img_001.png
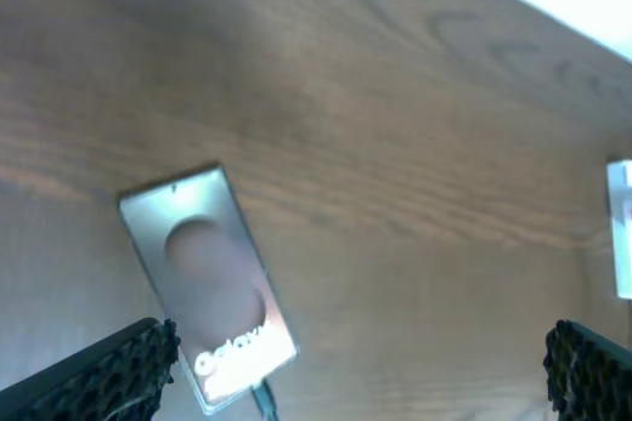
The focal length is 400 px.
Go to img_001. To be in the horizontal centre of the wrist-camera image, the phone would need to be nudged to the right.
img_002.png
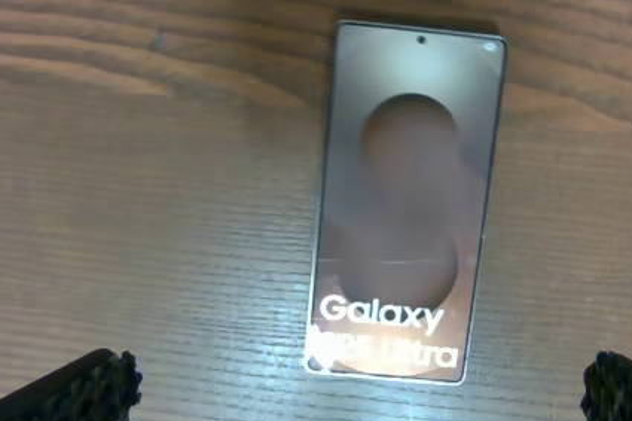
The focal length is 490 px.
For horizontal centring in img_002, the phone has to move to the left.
